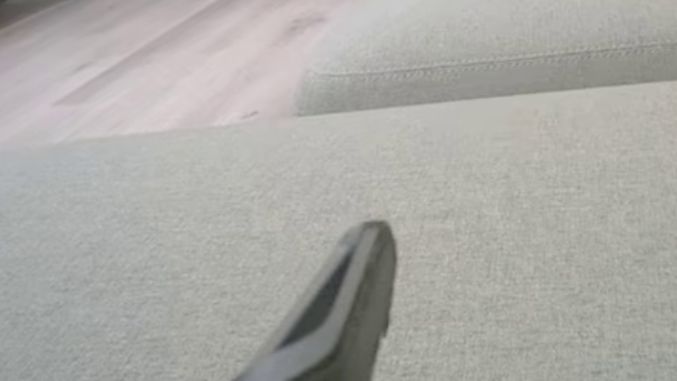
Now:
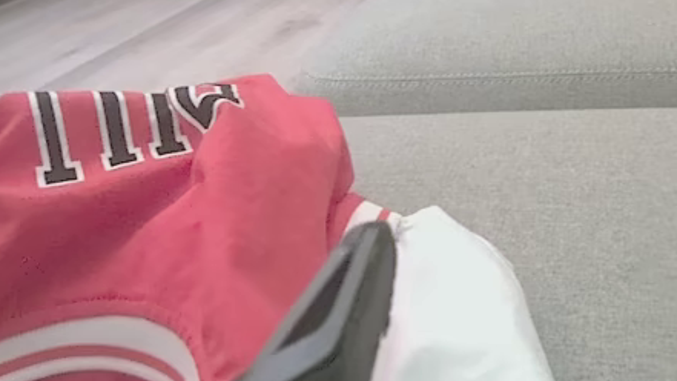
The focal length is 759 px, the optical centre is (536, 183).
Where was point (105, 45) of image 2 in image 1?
[116, 56]
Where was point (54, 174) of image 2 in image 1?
moved
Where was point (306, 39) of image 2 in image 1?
[314, 37]
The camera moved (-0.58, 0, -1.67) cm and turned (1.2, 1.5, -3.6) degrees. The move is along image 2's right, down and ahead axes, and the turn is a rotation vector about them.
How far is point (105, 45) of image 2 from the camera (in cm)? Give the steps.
In image 1: (116, 56)
Lens distortion: small
Without the rotation = (116, 56) rotated by (-1.2, -1.5, 3.6) degrees = (100, 44)
Parallax in x = 100 - 105 = -5 px, too small to triangulate
Estimated depth ≈ 211.8 cm
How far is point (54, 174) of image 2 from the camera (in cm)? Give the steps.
In image 1: it moved, so can't triangulate
Estimated depth ≈ 23.8 cm
